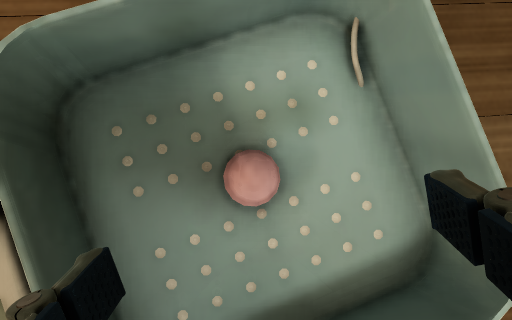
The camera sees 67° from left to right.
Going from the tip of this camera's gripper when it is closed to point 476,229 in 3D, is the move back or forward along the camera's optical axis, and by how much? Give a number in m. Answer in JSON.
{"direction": "back", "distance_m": 0.040}

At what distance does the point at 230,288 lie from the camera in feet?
1.167

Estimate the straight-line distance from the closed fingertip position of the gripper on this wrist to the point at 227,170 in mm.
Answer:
175

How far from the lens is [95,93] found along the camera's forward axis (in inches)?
14.16

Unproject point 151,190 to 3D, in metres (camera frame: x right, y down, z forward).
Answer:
(-0.097, 0.028, 0.357)

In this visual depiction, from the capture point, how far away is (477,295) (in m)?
0.290

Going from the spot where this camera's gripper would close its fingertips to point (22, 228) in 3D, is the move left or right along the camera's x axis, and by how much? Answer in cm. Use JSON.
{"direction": "left", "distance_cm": 15.0}

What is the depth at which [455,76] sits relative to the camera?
0.277m

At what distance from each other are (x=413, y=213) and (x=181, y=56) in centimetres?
27.5

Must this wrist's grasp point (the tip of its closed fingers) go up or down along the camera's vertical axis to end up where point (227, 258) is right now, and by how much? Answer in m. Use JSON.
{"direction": "down", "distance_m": 0.058}

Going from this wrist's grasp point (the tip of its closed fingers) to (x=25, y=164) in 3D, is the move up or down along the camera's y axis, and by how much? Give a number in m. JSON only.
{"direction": "up", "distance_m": 0.030}

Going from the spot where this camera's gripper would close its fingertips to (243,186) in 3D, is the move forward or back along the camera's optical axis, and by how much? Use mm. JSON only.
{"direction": "forward", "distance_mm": 158}

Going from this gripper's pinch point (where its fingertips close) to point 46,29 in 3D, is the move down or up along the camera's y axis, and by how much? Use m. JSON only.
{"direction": "up", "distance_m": 0.120}

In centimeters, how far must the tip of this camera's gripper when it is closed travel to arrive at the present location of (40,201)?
19.4

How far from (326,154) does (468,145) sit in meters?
0.127

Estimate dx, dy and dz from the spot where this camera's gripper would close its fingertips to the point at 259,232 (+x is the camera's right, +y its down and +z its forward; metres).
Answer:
(-0.001, 0.035, 0.197)

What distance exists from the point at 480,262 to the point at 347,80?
28.3cm

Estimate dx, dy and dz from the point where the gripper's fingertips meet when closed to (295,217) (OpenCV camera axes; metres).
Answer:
(0.033, 0.022, 0.202)

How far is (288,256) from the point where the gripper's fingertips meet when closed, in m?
0.207

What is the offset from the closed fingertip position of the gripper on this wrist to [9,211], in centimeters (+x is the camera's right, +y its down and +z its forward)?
(-15.6, -0.2, 6.8)
